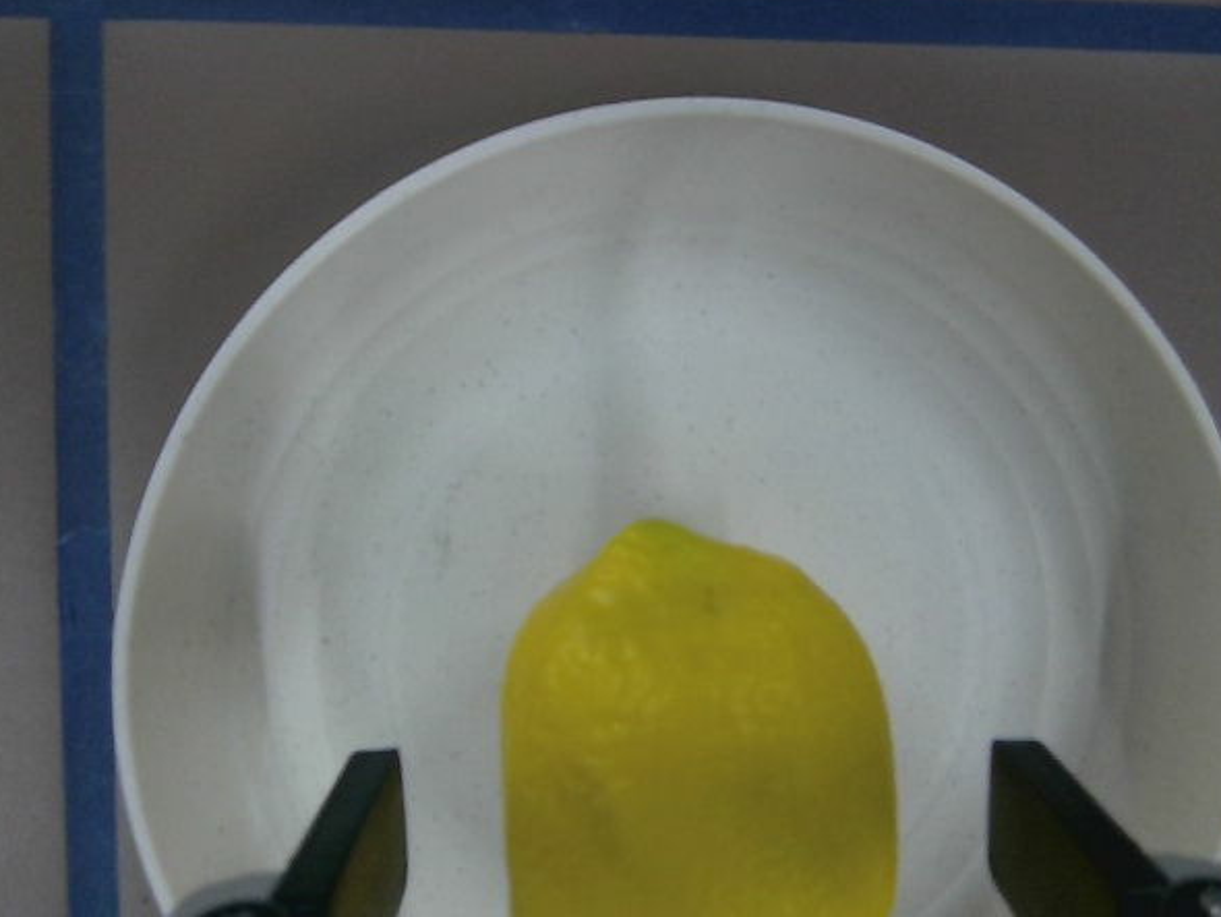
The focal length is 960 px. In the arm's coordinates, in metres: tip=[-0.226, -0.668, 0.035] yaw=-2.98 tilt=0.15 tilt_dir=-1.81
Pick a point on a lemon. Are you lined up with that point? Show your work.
Lemon: at (700, 771)
Going straight down, the gripper lands at: (689, 766)
Error right in the picture ≈ -0.002 m
Error up in the picture ≈ 0.011 m
Picture right, in the arm's axes = (cos(yaw), sin(yaw)) = (cos(-2.98), sin(-2.98)) = (-0.987, -0.161)
Picture up, in the arm's axes = (-sin(yaw), cos(yaw)) = (0.161, -0.987)
Move = error right × picture right + error up × picture up = -0.002 × (-0.987, -0.161) + 0.011 × (0.161, -0.987) = (0.004, -0.011) m
Target = tip + move = (-0.226, -0.668) + (0.004, -0.011) = (-0.222, -0.679) m
Distance to move = √(0.004² + (-0.011)²) = 0.012 m
Lined up (within 0.02 m)? 0.012 < 0.02, so yes
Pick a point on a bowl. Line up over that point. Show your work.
Bowl: at (764, 326)
Going straight down, the gripper lands at: (689, 766)
Error right in the picture ≈ 0.020 m
Error up in the picture ≈ 0.077 m
Picture right, in the arm's axes = (cos(yaw), sin(yaw)) = (cos(-2.98), sin(-2.98)) = (-0.987, -0.161)
Picture up, in the arm's axes = (-sin(yaw), cos(yaw)) = (0.161, -0.987)
Move = error right × picture right + error up × picture up = 0.020 × (-0.987, -0.161) + 0.077 × (0.161, -0.987) = (-0.007, -0.079) m
Target = tip + move = (-0.226, -0.668) + (-0.007, -0.079) = (-0.233, -0.747) m
Distance to move = √((-0.007)² + (-0.079)²) = 0.079 m
Lined up to begin with (within 0.02 m)? 0.079 ≥ 0.02, so no
